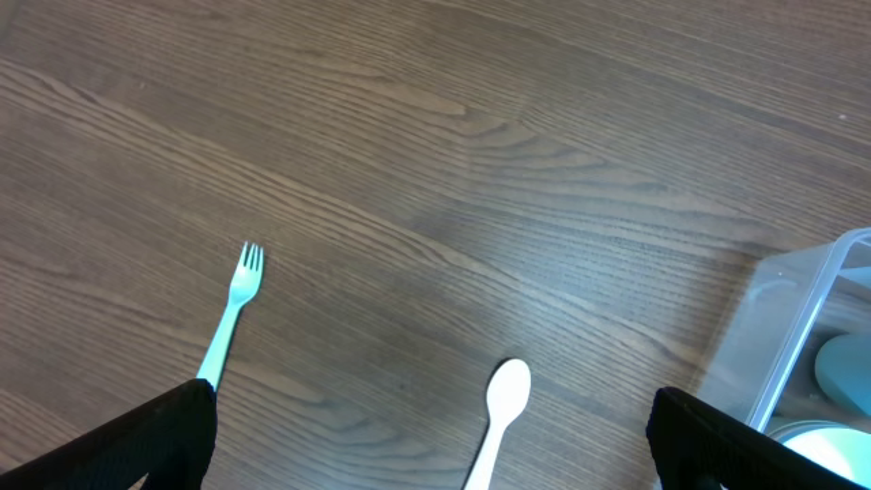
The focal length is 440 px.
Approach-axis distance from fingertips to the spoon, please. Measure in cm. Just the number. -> 20.7
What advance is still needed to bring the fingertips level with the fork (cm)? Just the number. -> 27.0
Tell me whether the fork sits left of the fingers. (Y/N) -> Y.
